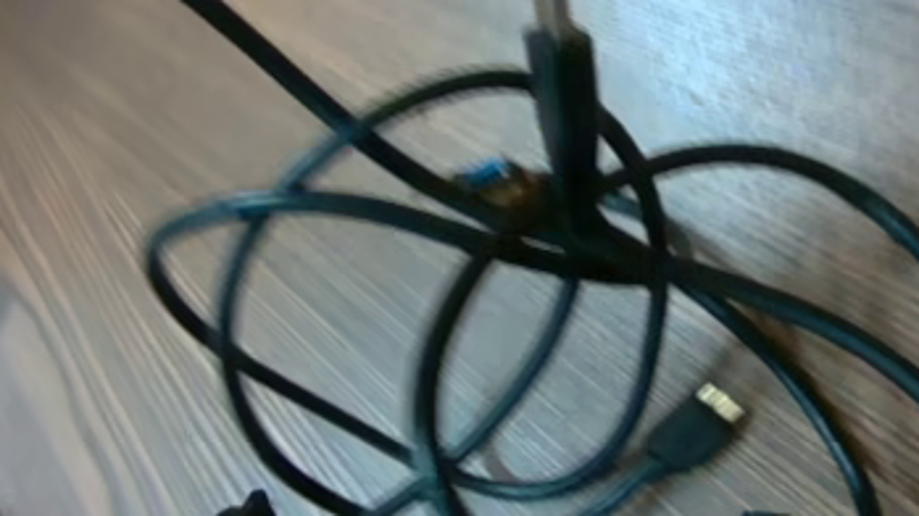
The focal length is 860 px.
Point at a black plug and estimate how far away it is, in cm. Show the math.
Position in the image: (693, 430)
Edges: (657, 463), (733, 401)
Size in the image = √((733 − 657)² + (463 − 401)²) = 98 px
True size ≈ 2.7 cm
Distance from the camera = focal length × true size / size in the image = 860 × 2.7 / 98 = 23.7 cm
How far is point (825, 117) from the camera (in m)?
0.23
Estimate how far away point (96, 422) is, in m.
0.46
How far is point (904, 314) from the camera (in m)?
0.21
